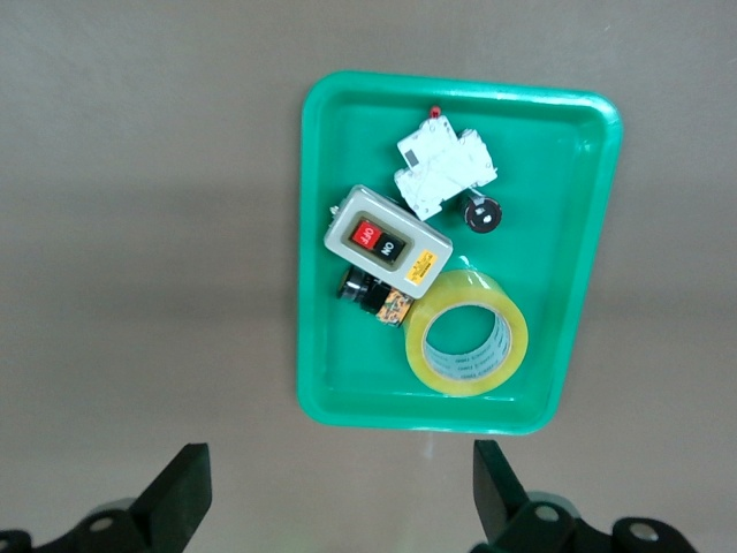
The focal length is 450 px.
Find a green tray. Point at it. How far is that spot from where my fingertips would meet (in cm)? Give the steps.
Where the fingertips would meet: pixel (344, 450), depth ≈ 16.4 cm
Green tray: pixel (554, 141), depth ≈ 38.7 cm
Forward = object depth − fingertip depth = 38.7 − 16.4 = 22.3 cm
Right of the fingertips ≈ 16.9 cm
Down from the fingertips ≈ -18.5 cm
Total distance = √(forward² + right² + down²) = √(22.3² + 16.9² + (-18.5)²) = 33.5 cm
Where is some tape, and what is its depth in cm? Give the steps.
Pixel: (472, 373)
Edges: (421, 379), (505, 295)
Size in pixels = √((505 − 421)² + (379 − 295)²) = 119 px
Physical size ≈ 10.9 cm
Depth = focal length × physical size ÷ size in pixels = 450 × 10.9 ÷ 119 = 41.2 cm
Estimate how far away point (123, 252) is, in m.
0.420
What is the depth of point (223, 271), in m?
0.428
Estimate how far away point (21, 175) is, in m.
0.396
